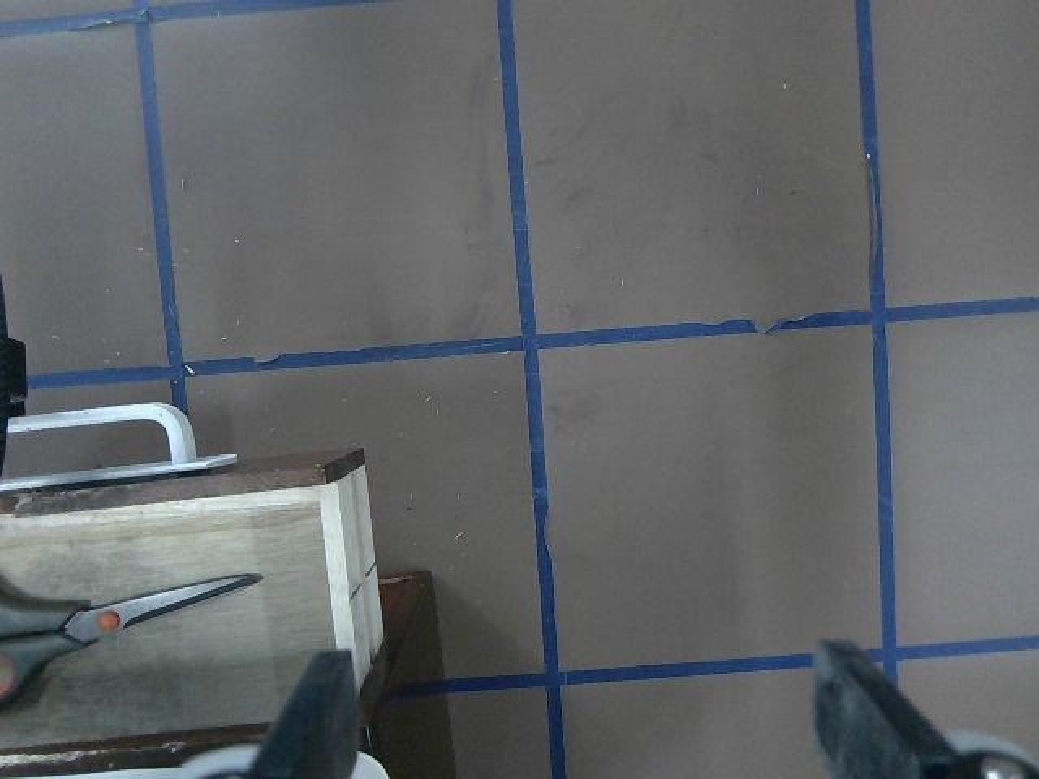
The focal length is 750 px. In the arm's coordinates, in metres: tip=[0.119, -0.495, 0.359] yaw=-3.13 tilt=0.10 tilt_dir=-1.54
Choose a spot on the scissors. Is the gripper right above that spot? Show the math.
Scissors: at (41, 632)
Where the gripper would land: (546, 470)
Offset right in the image ≈ -0.269 m
Offset up in the image ≈ -0.064 m
Image right, in the arm's axes = (cos(yaw), sin(yaw)) = (cos(-3.13), sin(-3.13)) = (-1.000, -0.012)
Image up, in the arm's axes = (-sin(yaw), cos(yaw)) = (0.012, -1.000)
Move = offset right × image right + offset up × image up = -0.269 × (-1.000, -0.012) + (-0.064) × (0.012, -1.000) = (0.268, 0.067) m
Target = tip + move = (0.119, -0.495) + (0.268, 0.067) = (0.387, -0.428) m
Distance to move = √(0.268² + 0.067²) = 0.276 m
Lined up (within 0.02 m)? 0.276 ≥ 0.02, so no
